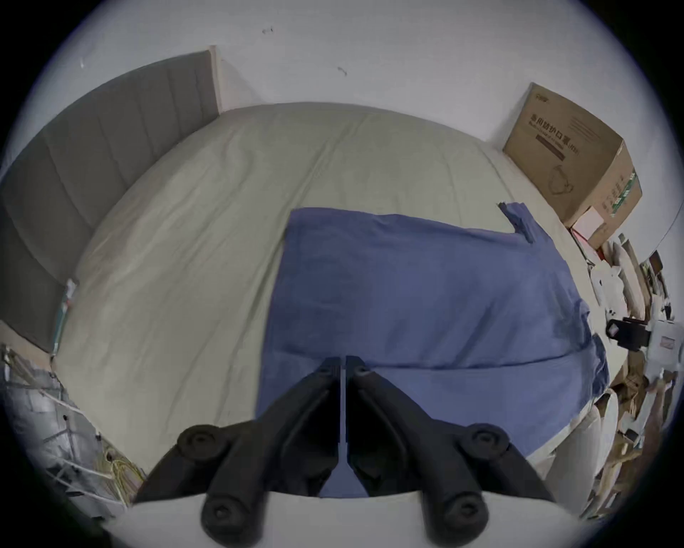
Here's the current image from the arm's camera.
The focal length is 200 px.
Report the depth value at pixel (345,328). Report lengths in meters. 0.197
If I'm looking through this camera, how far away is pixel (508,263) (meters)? 0.260
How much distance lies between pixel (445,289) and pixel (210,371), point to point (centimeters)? 27.8
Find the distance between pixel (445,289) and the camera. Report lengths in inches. 9.1
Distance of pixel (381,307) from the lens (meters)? 0.210
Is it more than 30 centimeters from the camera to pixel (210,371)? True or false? False.
